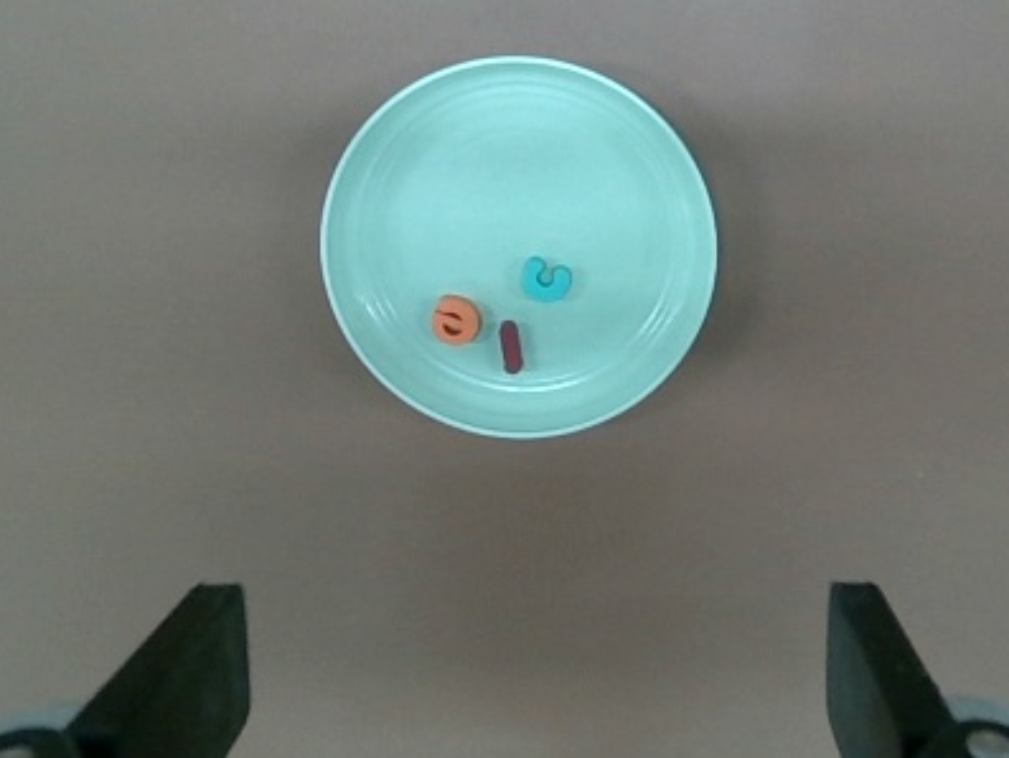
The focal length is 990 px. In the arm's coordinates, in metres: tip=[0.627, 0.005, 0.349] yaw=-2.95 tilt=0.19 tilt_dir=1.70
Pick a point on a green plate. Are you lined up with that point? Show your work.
Green plate: at (507, 158)
Spot straight below the gripper: (589, 169)
Error right in the picture ≈ -0.042 m
Error up in the picture ≈ 0.006 m
Picture right, in the arm's axes = (cos(yaw), sin(yaw)) = (cos(-2.95), sin(-2.95)) = (-0.982, -0.190)
Picture up, in the arm's axes = (-sin(yaw), cos(yaw)) = (0.190, -0.982)
Move = error right × picture right + error up × picture up = -0.042 × (-0.982, -0.190) + 0.006 × (0.190, -0.982) = (0.042, 0.002) m
New position = tip + move = (0.627, 0.005) + (0.042, 0.002) = (0.669, 0.007) m
Length of the move = √(0.042² + 0.002²) = 0.042 m
Lined up (within 0.02 m)? 0.042 ≥ 0.02, so no
